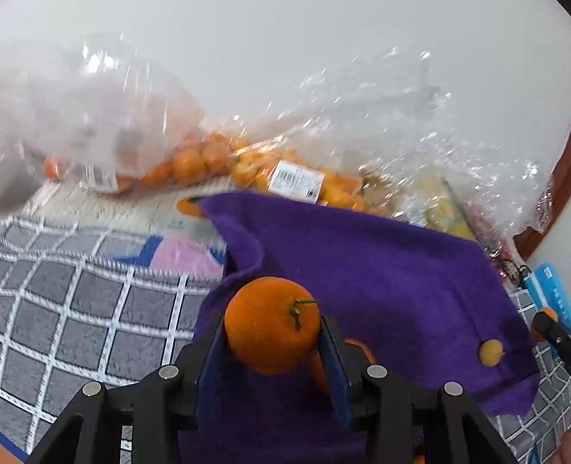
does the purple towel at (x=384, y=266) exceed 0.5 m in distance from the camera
No.

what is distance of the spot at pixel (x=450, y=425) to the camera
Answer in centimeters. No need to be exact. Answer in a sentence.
Looking through the camera, the spot at pixel (x=450, y=425) is about 5 cm away.

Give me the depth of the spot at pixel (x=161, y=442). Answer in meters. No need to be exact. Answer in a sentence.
The distance from the camera to the spot at pixel (x=161, y=442) is 0.04 m.

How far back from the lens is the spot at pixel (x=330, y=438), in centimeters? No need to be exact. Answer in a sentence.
The spot at pixel (x=330, y=438) has a depth from the camera of 11 cm.

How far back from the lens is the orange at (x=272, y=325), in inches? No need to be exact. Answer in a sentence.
The camera sees the orange at (x=272, y=325) at a depth of 4 in.

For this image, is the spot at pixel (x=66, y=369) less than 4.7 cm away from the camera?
No.

